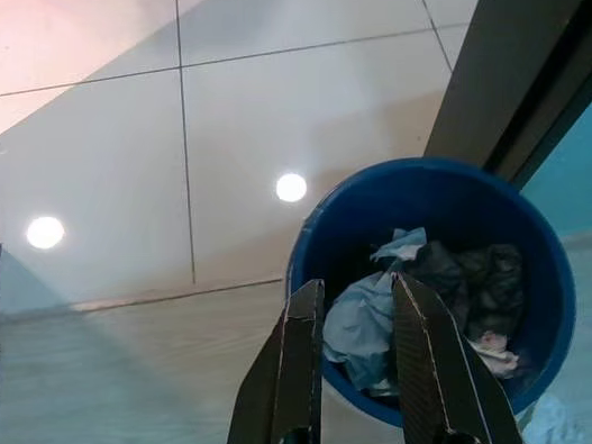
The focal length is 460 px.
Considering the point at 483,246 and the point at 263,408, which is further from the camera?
the point at 483,246

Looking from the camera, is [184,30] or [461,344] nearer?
[461,344]

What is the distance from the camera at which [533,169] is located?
48.9cm

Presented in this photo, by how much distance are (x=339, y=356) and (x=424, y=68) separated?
652mm

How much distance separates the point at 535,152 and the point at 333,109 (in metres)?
0.487

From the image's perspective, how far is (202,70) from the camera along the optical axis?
95.2cm

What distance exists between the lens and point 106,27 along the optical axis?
101.7cm

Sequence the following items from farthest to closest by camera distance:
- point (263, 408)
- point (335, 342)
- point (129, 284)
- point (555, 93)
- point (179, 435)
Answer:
point (129, 284), point (179, 435), point (335, 342), point (555, 93), point (263, 408)

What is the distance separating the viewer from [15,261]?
0.792m

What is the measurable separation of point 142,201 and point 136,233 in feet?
0.203

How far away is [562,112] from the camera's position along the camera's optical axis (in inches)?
16.15

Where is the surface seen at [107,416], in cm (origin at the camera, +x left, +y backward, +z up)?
(27.8, -66.8, -28.6)

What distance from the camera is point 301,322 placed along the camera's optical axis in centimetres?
8.8

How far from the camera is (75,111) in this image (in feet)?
3.028

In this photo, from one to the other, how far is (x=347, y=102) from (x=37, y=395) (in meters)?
0.728

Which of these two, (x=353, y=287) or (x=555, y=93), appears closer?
(x=555, y=93)

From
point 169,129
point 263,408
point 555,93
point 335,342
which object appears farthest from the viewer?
point 169,129

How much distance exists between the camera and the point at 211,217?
815 millimetres

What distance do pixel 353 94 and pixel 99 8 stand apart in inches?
24.34

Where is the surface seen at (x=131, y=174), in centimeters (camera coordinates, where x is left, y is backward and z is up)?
(30.5, -85.8, 8.8)

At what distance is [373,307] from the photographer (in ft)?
1.759

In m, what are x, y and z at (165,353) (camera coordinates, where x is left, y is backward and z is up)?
(0.203, -0.711, -0.205)

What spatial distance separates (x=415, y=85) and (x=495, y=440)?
916 mm
